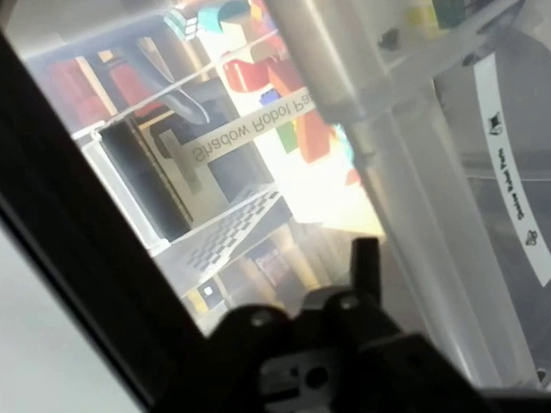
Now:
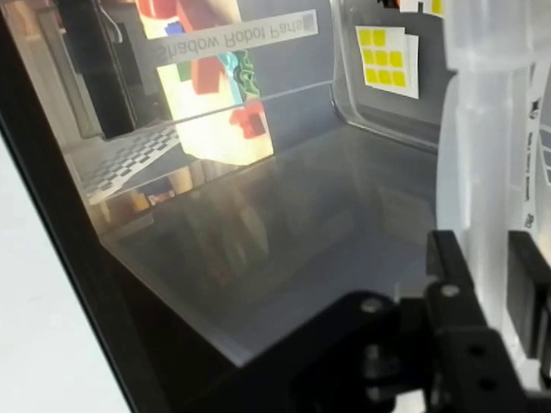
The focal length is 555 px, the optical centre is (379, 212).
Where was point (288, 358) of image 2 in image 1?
on the gripper
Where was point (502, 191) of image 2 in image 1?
moved
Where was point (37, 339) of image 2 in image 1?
out of view
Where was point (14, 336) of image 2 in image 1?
out of view
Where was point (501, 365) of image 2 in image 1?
on the gripper
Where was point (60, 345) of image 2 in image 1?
out of view
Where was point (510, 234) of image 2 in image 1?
moved
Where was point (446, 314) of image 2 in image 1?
on the gripper
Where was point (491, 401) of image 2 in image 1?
on the gripper
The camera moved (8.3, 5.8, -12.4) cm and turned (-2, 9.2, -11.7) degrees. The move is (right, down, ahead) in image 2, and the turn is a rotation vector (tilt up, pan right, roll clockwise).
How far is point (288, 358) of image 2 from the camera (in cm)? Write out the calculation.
Match in image 1: it moves with the camera, so can't triangulate
Depth by eye ≈ 10.1 cm
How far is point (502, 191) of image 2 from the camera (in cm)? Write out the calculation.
Match in image 1: it moved, so can't triangulate
Depth by eye ≈ 16.2 cm
